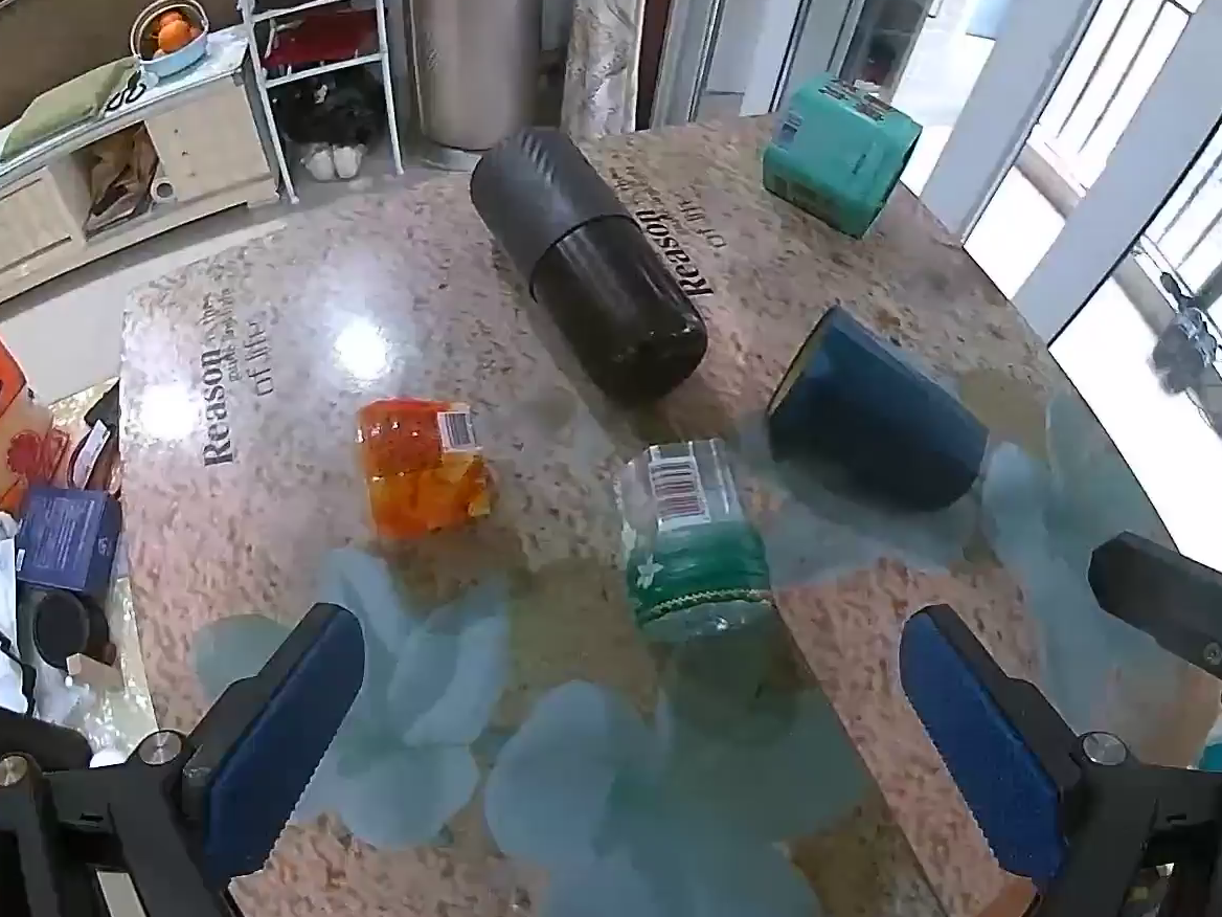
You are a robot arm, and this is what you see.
(1) Pretend the robot grabs the black cylinder at 570,239 and brings it to the green box at 838,153. Does the gripper carry it left or right in the frame?
Solution: right
(2) Is the black cylinder at 570,239 too wide for a 0.1 meters grip? (Y/N)
Solution: N
